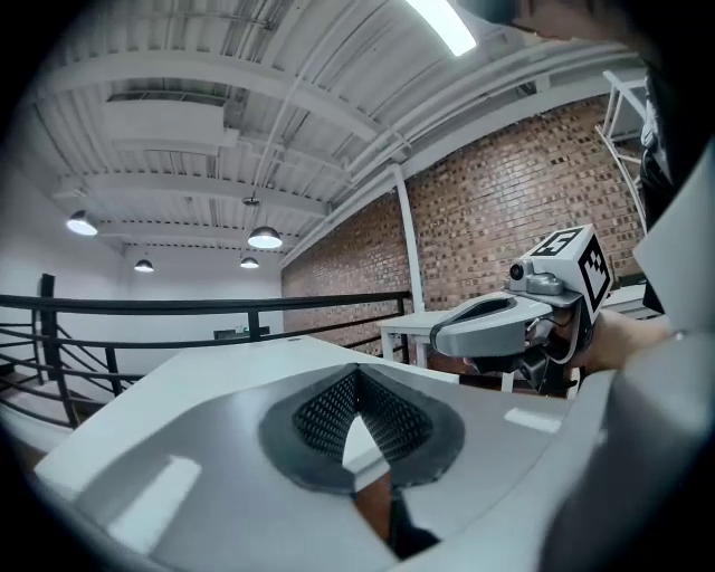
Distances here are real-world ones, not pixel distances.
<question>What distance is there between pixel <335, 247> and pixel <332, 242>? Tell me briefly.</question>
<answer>Pixel <335, 247> and pixel <332, 242> are 0.18 m apart.</answer>
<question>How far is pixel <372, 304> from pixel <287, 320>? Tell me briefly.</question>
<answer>The straight-line distance between pixel <372, 304> and pixel <287, 320> is 4.18 m.</answer>
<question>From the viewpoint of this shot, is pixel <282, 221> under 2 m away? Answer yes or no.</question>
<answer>no</answer>
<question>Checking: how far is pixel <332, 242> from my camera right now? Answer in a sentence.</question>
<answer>The distance between the camera and pixel <332, 242> comes out to 3.40 m.</answer>
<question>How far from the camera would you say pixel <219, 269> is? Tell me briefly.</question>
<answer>Pixel <219, 269> appears at a camera distance of 4.65 m.</answer>
